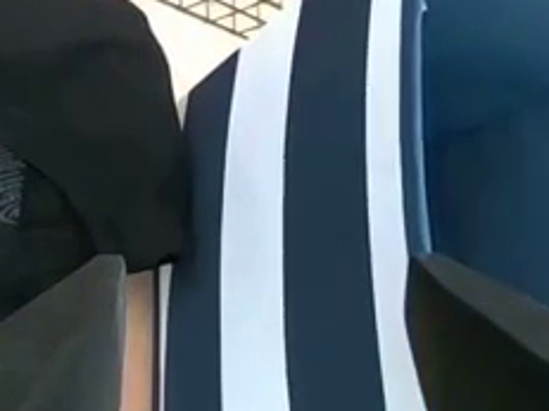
### whats closer to the camera the surface at (493, 27) or the surface at (210, 326)
The surface at (210, 326).

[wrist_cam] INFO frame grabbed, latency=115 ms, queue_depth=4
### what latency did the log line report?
The reported latency was 115 ms.

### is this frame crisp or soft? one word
Soft

### Which would the camera see as farther away: the blue-and-white basket seen at (469, 129) or the surface at (236, 70)?
The blue-and-white basket seen at (469, 129).

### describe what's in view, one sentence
A close-up of a navy and white striped item with black fabric on the left, a blue surface on the right and gripper jaws at the bottom corners.

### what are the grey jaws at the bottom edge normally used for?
They're used to grip and hold objects.

